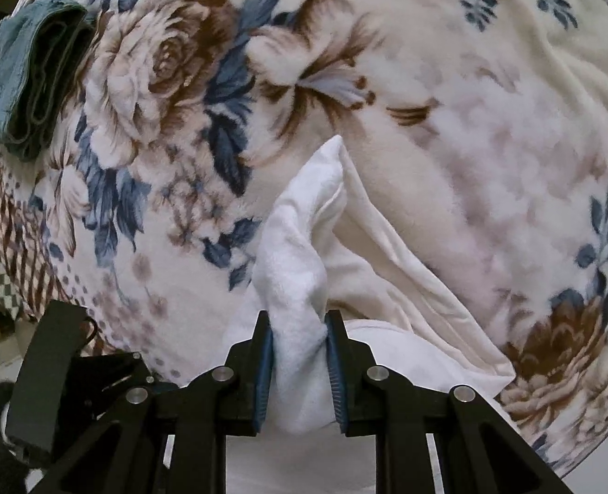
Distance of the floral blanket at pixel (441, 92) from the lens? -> about 144 millimeters
